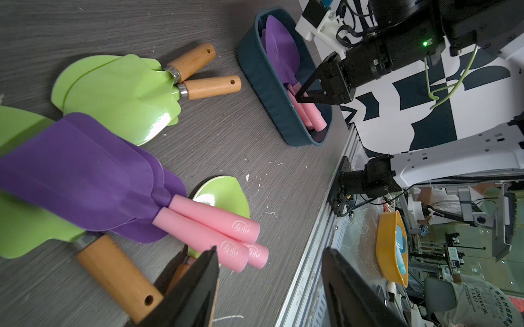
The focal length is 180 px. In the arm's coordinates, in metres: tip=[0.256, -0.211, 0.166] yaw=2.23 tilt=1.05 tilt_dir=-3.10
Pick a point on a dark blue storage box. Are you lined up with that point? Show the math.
Dark blue storage box: at (268, 93)
Spot straight below the gripper: (166, 241)
Gap right in the image ~ 0.120 m
Gap up in the image ~ 0.216 m
Image right, in the arm's axes = (cos(yaw), sin(yaw)) = (cos(2.23), sin(2.23)) = (-0.612, 0.790)
Image up, in the arm's axes = (-sin(yaw), cos(yaw)) = (-0.790, -0.612)
Move = gap right * image right + gap up * image up = 0.120 * (-0.612, 0.790) + 0.216 * (-0.790, -0.612) = (-0.244, -0.037) m
Goal = tip + move = (0.256, -0.211) + (-0.244, -0.037) = (0.012, -0.248) m
Distance to move = sqrt((-0.244)**2 + (-0.037)**2) = 0.247 m
Lined up (within 0.02 m)? 0.247 >= 0.02, so no
